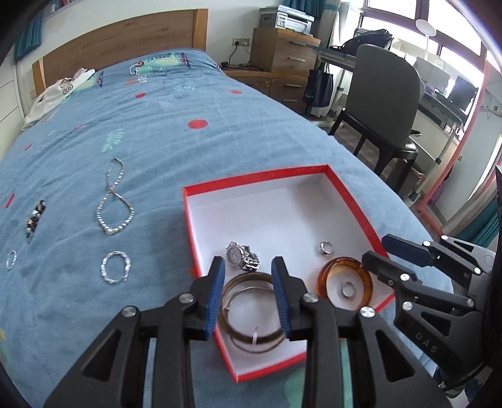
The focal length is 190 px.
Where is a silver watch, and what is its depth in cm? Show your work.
Location: (239, 257)
Edges: (226, 250), (259, 263)
Apparent span = √((259 - 226)² + (263 - 250)²) = 35 px
True span ≈ 3.9 cm
Depth = focal length · true span / apparent span = 190 · 3.9 / 35 = 21.2 cm
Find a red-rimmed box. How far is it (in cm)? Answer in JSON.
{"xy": [281, 213], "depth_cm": 24.6}
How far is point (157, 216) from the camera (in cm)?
22.2
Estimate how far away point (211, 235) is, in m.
0.217
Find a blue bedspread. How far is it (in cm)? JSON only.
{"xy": [180, 123], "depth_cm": 38.2}
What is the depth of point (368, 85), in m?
0.647
